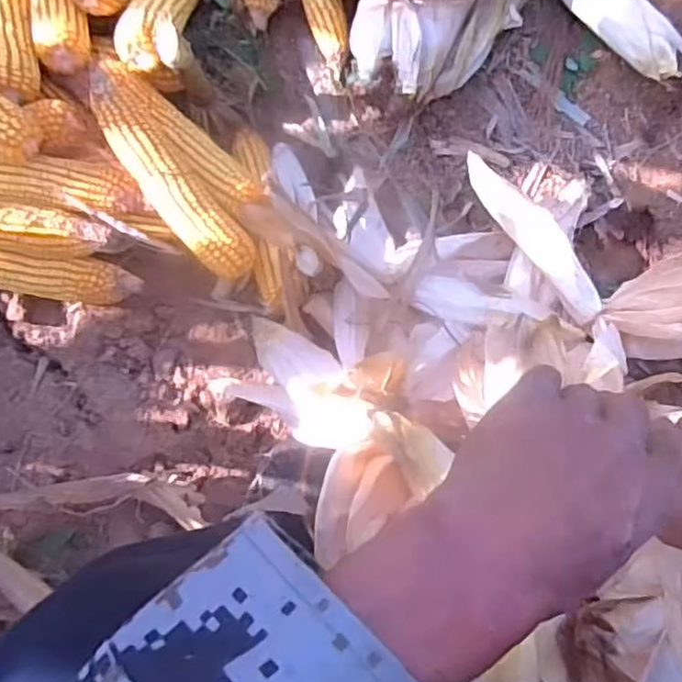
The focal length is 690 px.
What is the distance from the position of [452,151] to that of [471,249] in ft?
0.446

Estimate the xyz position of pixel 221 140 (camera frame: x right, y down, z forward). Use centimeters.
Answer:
(-13.8, -24.0, 86.8)

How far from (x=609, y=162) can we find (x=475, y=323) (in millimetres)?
277

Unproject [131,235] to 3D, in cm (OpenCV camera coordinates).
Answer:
(-22.0, -11.3, 79.1)

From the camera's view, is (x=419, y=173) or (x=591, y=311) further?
(x=419, y=173)

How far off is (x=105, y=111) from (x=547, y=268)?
1.554 ft

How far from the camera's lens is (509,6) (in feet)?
2.522

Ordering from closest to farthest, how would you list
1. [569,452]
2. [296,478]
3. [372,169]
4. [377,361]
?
[569,452]
[377,361]
[296,478]
[372,169]

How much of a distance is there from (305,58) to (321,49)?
0.029 m

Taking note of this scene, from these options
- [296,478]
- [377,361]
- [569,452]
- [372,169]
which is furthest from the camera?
[372,169]

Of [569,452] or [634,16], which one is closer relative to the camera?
[569,452]

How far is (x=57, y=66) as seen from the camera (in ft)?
2.599

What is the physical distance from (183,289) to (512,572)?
649mm

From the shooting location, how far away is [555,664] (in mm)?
471

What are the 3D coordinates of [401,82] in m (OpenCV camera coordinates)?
(0.067, -0.274, 0.738)

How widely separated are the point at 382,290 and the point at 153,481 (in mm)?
309

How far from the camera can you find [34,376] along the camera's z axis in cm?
82.9

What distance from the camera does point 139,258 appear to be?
2.734ft

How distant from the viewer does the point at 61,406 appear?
818mm

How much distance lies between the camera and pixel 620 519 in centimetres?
26.8

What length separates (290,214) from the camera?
631 mm

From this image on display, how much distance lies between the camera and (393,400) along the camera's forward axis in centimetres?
64.7

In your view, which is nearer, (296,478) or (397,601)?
(397,601)
